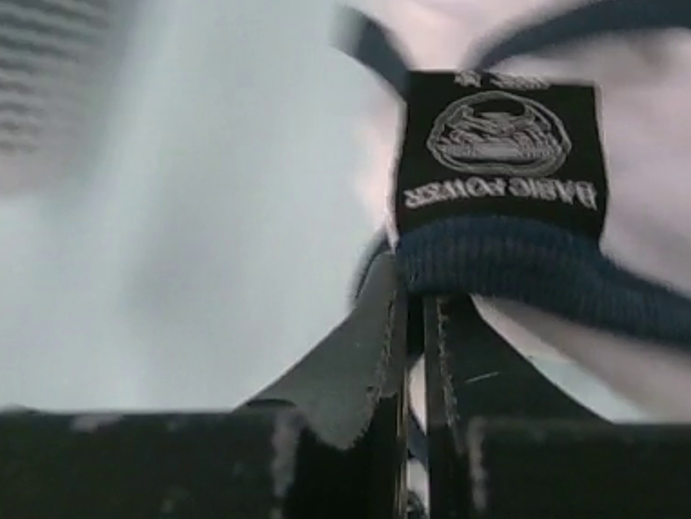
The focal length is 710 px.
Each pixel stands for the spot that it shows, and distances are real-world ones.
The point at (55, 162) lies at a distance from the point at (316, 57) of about 19.9 centimeters.
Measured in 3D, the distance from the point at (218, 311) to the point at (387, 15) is 18.8 centimeters.
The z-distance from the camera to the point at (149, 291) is 44.4 centimeters.
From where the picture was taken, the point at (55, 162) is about 46.5 centimeters away.
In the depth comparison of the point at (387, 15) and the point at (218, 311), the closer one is the point at (387, 15).
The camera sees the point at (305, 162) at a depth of 37.2 centimeters.
